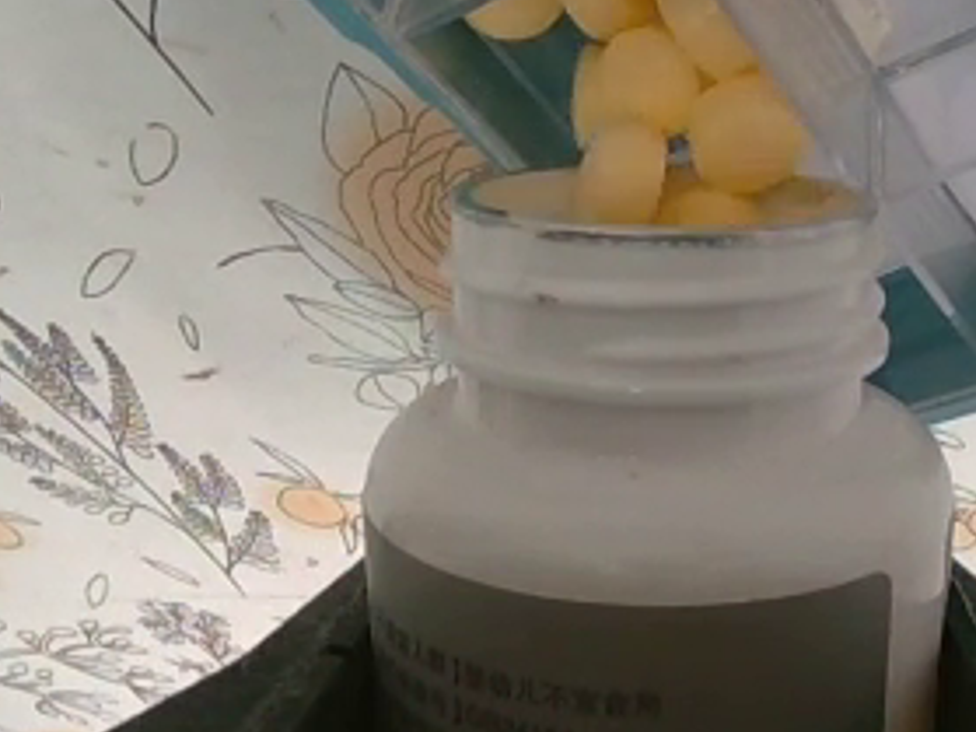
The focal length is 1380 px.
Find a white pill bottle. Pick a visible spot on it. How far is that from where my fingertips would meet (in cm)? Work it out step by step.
Where the fingertips would meet: pixel (663, 571), depth ≈ 14.9 cm
White pill bottle: pixel (655, 534), depth ≈ 9.9 cm
Forward = object depth - fingertip depth = 9.9 - 14.9 = -5.0 cm
Right of the fingertips ≈ 0.0 cm
Down from the fingertips ≈ -0.9 cm
Total distance = √(forward² + right² + down²) = √((-5.0)² + 0.0² + (-0.9)²) = 5.1 cm
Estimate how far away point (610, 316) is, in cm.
10.0
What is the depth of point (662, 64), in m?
0.12
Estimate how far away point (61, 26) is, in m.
0.14
